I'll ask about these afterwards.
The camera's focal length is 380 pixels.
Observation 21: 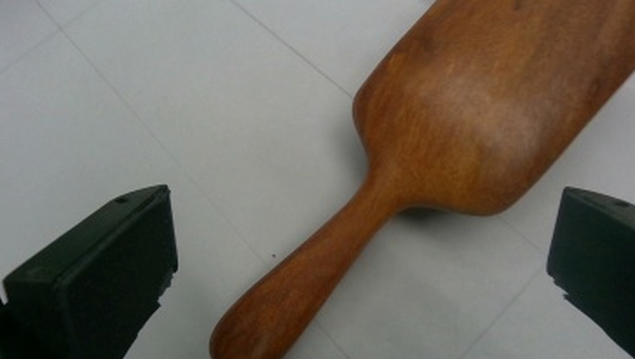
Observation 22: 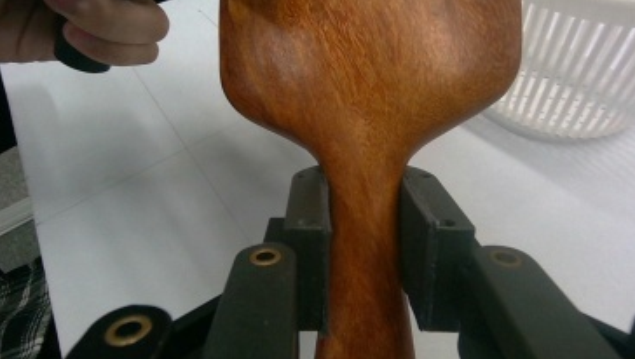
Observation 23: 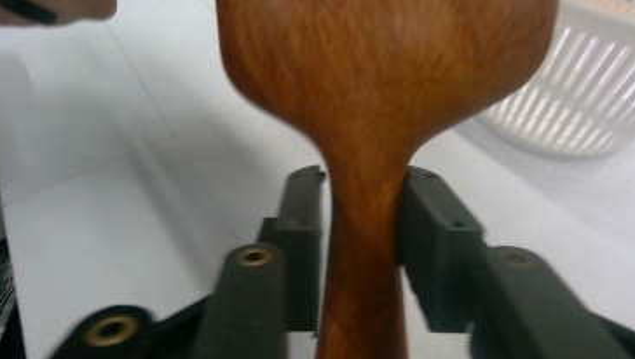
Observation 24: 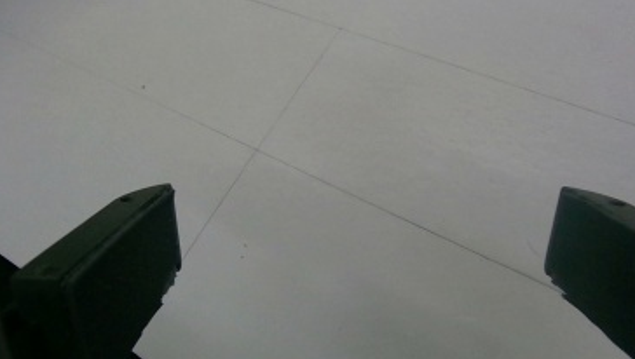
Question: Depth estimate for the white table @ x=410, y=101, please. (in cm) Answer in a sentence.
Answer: Its depth is about 20.1cm.

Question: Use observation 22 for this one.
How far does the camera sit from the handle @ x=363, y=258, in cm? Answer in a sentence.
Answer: It's about 8.5cm away.

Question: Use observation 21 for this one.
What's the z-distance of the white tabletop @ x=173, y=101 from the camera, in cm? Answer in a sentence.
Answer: The depth is 22.1cm.

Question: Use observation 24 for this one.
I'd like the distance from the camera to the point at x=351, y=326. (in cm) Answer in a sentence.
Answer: I'd estimate 16.1cm.

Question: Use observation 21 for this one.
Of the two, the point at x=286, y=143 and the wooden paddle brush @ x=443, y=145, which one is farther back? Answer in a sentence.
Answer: The point at x=286, y=143 is the farther one.

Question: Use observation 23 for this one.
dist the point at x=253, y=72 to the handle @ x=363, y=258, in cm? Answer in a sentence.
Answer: It comes to 5.0cm.

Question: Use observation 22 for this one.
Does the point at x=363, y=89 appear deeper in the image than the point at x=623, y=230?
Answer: no

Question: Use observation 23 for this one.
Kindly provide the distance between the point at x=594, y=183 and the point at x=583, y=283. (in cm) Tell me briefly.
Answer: Roughly 7.4cm.

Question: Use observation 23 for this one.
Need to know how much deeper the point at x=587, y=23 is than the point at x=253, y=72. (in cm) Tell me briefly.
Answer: Approximately 9.4cm.

